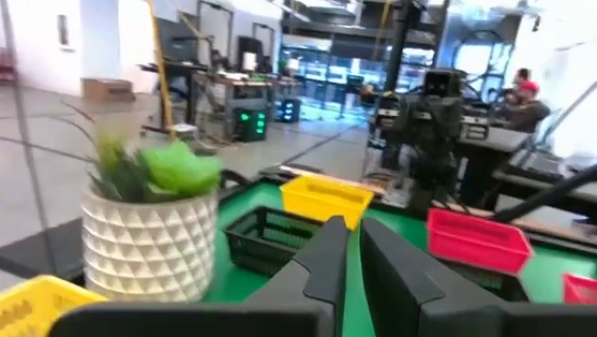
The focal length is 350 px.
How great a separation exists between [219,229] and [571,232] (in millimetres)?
716

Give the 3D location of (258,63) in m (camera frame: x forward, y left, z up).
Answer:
(4.371, 0.487, 1.298)

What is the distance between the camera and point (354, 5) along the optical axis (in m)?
4.173

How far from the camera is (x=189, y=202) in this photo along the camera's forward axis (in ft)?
1.127

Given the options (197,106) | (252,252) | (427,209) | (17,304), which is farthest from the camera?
(197,106)

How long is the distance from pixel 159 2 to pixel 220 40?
794mm

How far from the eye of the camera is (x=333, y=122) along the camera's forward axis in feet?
15.220

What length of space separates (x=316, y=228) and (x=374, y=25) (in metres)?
4.188

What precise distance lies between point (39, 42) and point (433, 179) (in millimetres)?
5281

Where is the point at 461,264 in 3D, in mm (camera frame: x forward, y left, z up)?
(444, -216, -127)

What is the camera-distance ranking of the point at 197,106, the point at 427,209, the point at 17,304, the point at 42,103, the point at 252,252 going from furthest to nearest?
1. the point at 42,103
2. the point at 197,106
3. the point at 427,209
4. the point at 252,252
5. the point at 17,304

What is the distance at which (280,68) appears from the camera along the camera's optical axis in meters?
4.474

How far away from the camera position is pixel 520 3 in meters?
3.166

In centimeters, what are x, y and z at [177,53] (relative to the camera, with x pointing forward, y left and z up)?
(355.2, 120.7, 115.2)

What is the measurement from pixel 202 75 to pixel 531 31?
3.275 m

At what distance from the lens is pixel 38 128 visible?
3657mm

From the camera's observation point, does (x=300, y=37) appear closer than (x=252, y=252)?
No

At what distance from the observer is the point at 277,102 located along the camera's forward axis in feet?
14.902

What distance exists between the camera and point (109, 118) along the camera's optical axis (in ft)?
12.765

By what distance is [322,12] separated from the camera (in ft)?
13.973

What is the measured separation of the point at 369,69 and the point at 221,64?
5.841 feet

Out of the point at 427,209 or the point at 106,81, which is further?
the point at 106,81

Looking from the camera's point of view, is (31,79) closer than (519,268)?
No
